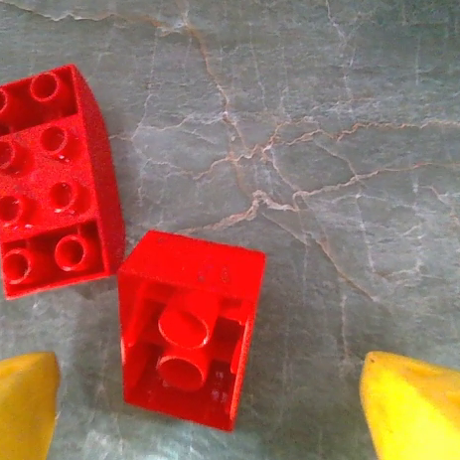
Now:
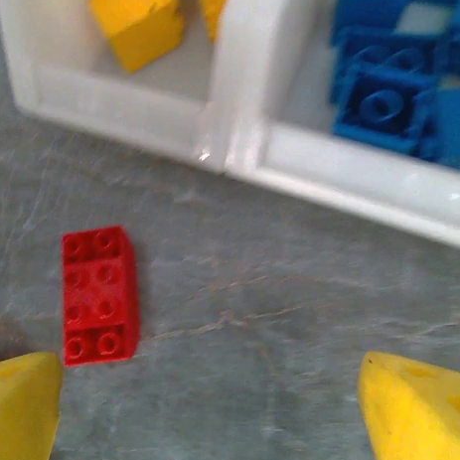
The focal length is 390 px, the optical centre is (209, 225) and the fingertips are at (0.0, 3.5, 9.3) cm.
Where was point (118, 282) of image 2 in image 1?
[77, 154]
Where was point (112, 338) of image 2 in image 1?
[76, 243]
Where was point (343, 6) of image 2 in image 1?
out of view
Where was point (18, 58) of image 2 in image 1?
out of view
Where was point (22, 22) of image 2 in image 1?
out of view
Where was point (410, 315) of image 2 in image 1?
out of view
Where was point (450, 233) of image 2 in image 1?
out of view
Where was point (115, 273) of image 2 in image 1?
[71, 140]
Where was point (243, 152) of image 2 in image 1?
out of view
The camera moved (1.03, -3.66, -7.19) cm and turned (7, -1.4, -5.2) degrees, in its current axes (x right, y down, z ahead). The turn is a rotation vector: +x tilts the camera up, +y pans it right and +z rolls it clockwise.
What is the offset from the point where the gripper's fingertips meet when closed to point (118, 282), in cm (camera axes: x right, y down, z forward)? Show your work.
Same point in image 1: (77, 154)
Lens distortion: small
Corrected for the turn = (77, 154) rotated by (-7, 1.4, 5.2) degrees = (94, 192)
Disparity in y = 192 - 282 = -90 px
Pixels from centre = 192 - 225 = -33 px
Depth = (focal length * move down - pixels from centre * move ahead) / disparity = (390 * (-3.66) - (-33) * (-7.19)) / (-90) = (-1427.4 - 237.27) / (-90) = -1664.67 / (-90) = 18.5 cm
Right of the camera = (x - centre x) * depth / focal length = (118 - 209) * 18.5 / 390 = -4.3 cm
Down from the camera = (y - centre y) * depth / focal length = (282 - 225) * 18.5 / 390 = 2.7 cm
From the fingertips = (right, down, depth) - fingertips = (-4.3, 2.7, 18.5) - (0.0, 3.5, 9.3) = (-4.3, -0.8, 9.2) cm
Would the fingertips close on that exact spot? no
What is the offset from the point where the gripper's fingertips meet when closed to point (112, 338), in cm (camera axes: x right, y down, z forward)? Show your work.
Same point in image 1: (76, 243)
Lens distortion: small
Corrected for the turn = (76, 243) rotated by (-7, 1.4, 5.2) degrees = (82, 279)
Disparity in y = 279 - 338 = -59 px
Pixels from centre = 279 - 225 = 54 px
Depth = (focal length * move down - pixels from centre * move ahead) / disparity = (390 * (-3.66) - 54 * (-7.19)) / (-59) = (-1427.4 - (-388.26)) / (-59) = -1039.14 / (-59) = 17.6 cm
Right of the camera = (x - centre x) * depth / focal length = (112 - 209) * 17.6 / 390 = -4.4 cm
Down from the camera = (y - centre y) * depth / focal length = (338 - 225) * 17.6 / 390 = 5.1 cm
From the fingertips = (right, down, depth) - fingertips = (-4.4, 5.1, 17.6) - (0.0, 3.5, 9.3) = (-4.4, 1.6, 8.3) cm
Would the fingertips close on that exact spot? no
